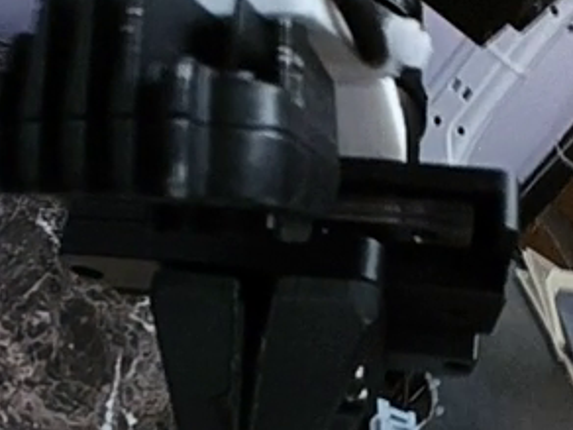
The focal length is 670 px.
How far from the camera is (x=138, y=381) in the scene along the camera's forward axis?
0.409 metres

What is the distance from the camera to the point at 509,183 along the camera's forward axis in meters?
0.134

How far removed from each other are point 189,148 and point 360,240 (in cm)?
7.6

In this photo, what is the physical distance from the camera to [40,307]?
411mm

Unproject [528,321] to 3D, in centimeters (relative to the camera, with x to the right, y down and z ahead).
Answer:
(28.6, 11.4, 75.1)

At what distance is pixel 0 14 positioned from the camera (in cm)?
66.6

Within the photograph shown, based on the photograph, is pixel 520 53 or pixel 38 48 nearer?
pixel 38 48

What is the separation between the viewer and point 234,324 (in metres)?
0.133

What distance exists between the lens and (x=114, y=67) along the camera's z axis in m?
0.063

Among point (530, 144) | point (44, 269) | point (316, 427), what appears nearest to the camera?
point (316, 427)

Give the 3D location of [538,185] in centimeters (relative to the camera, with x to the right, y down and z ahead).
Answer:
(30.4, -4.1, 77.7)

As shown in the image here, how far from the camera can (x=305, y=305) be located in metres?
0.130

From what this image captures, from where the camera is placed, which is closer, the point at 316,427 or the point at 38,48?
the point at 38,48

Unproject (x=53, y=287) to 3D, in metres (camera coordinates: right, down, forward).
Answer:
(-0.154, 0.047, 0.427)

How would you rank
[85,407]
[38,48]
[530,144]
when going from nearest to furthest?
[38,48] < [85,407] < [530,144]

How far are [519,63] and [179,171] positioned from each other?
1.453ft

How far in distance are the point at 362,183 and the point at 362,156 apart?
0.016 m

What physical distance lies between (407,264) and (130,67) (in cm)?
10.5

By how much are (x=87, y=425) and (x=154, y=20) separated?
0.348 meters

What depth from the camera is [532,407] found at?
24.85 inches

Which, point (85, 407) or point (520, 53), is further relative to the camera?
point (520, 53)

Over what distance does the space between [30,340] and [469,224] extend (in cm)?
32.8

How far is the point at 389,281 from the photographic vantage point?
157 millimetres
